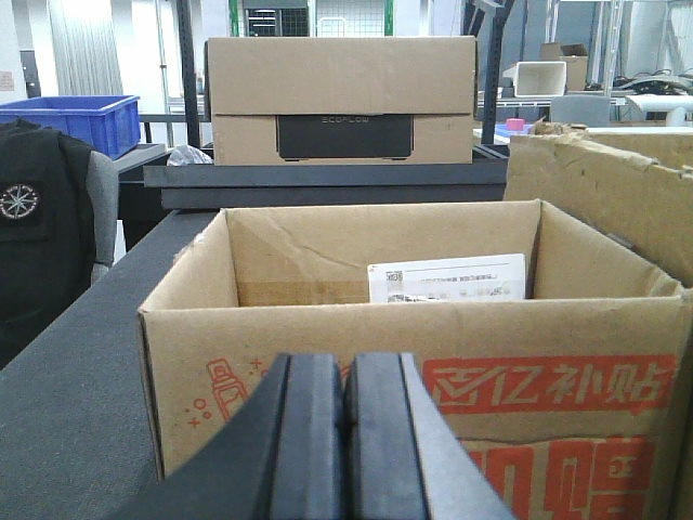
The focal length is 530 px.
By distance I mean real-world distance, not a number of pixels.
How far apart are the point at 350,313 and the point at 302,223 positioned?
5.76 inches

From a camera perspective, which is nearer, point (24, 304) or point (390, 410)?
point (390, 410)

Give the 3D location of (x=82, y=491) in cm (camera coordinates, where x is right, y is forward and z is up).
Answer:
(-15.1, 32.5, -15.4)

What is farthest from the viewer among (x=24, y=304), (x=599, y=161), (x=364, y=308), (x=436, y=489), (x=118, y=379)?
(x=24, y=304)

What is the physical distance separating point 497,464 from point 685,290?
103 millimetres

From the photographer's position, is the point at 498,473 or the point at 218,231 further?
the point at 218,231

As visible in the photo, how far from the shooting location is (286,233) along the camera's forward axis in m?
0.35

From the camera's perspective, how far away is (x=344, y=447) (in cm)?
7.8

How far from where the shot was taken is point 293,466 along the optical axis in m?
0.07

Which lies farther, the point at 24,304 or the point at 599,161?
the point at 24,304

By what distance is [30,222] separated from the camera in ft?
3.39

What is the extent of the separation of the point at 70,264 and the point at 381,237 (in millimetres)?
903

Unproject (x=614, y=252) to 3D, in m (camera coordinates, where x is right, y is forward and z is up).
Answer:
(0.140, 0.268, -0.009)

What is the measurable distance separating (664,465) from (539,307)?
0.304 feet

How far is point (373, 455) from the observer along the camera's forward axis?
0.07 meters

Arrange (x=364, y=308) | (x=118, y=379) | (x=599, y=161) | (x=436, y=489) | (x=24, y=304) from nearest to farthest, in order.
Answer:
(x=436, y=489)
(x=364, y=308)
(x=599, y=161)
(x=118, y=379)
(x=24, y=304)

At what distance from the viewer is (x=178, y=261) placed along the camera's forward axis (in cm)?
27.2

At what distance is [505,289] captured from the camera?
0.34m

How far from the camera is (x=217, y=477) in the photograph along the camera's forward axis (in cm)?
6.7

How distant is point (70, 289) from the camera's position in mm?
1080

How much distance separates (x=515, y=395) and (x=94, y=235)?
105.4 centimetres

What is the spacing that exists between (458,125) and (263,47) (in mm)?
373

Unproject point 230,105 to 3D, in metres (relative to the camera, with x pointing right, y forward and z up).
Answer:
(-0.181, 0.943, 0.227)
